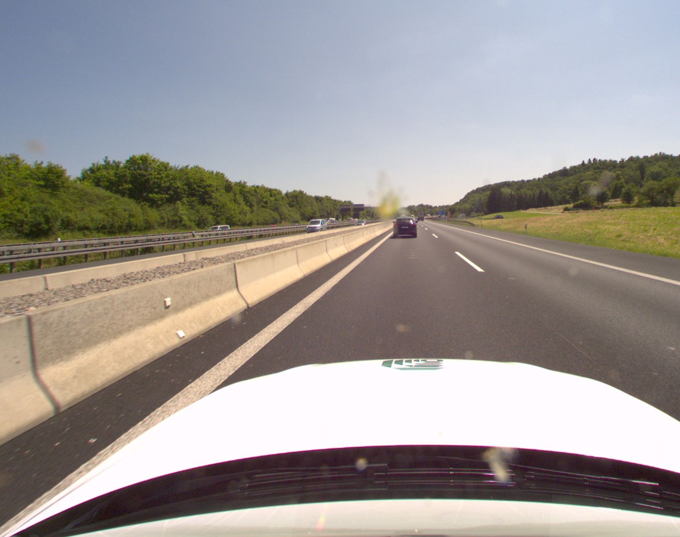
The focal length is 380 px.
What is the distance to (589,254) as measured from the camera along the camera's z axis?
41.6ft

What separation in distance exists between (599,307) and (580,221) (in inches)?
1216

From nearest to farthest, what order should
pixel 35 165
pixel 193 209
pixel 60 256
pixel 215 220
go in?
pixel 60 256 → pixel 35 165 → pixel 193 209 → pixel 215 220

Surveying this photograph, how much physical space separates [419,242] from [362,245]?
3549mm

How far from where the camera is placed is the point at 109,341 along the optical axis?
14.3 ft

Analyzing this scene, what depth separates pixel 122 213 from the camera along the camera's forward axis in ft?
200

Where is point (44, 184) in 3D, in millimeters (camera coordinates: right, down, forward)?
(-38291, -11474, 57045)

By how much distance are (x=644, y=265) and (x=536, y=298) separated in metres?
6.24

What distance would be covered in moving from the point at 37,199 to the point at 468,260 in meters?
57.7

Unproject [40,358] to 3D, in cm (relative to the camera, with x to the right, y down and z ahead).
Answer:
(-235, 68, 368)

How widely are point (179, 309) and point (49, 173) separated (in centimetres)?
6505

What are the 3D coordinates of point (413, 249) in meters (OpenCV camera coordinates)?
(3.62, -0.90, 17.83)

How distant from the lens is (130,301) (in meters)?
4.68

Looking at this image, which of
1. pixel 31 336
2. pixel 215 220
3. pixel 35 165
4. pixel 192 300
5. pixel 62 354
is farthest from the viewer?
pixel 215 220

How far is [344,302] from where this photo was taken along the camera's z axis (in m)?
7.05

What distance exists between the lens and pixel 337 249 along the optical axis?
616 inches

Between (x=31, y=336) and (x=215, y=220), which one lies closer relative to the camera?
(x=31, y=336)

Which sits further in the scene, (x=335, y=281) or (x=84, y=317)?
(x=335, y=281)

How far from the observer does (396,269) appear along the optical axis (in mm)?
10977

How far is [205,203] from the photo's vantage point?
82.0 m

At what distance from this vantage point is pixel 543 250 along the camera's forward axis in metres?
15.0

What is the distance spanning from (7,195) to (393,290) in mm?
58411

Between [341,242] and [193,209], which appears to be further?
[193,209]
